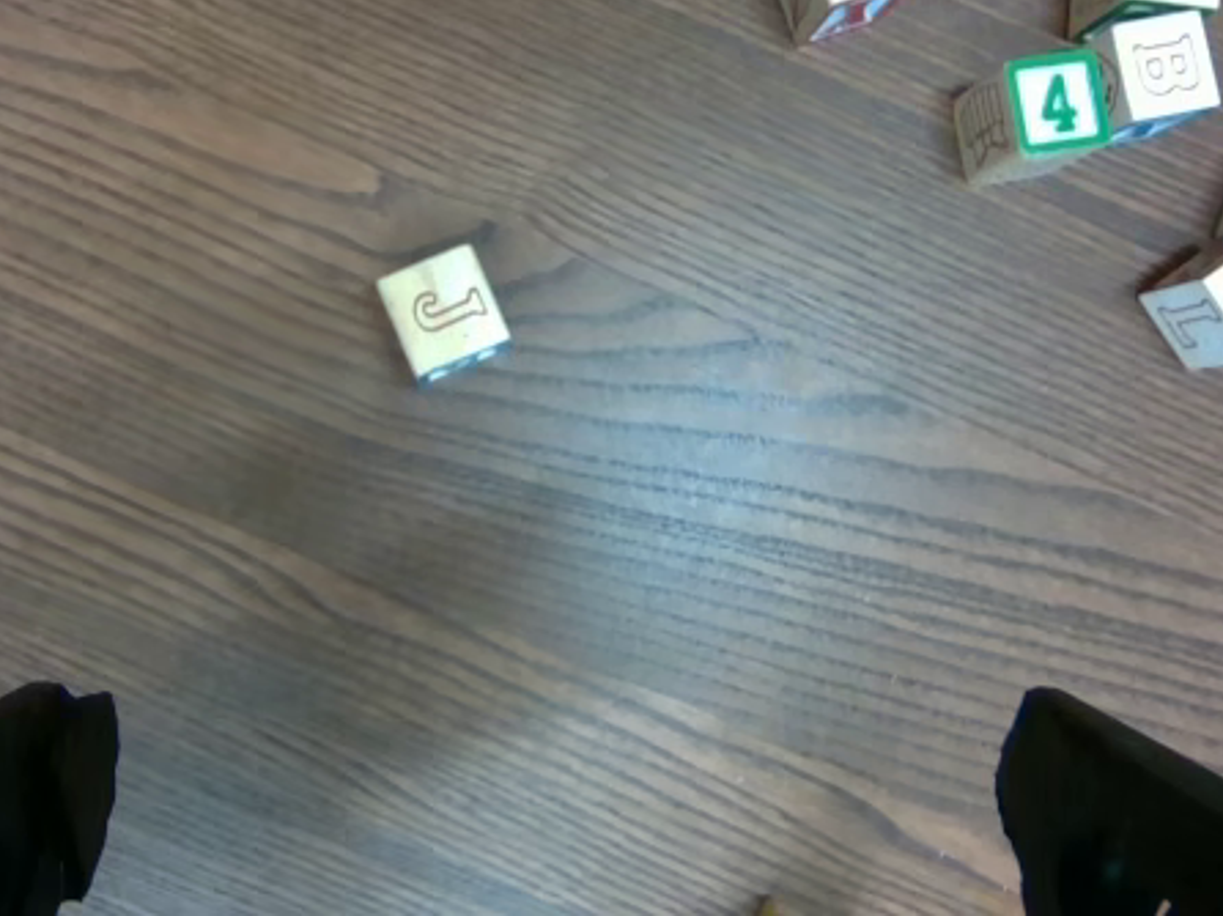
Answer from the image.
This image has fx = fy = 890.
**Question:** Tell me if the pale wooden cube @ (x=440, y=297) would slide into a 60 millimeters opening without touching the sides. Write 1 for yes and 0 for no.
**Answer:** 1

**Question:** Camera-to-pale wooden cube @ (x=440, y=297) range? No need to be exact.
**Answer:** About 256 millimeters

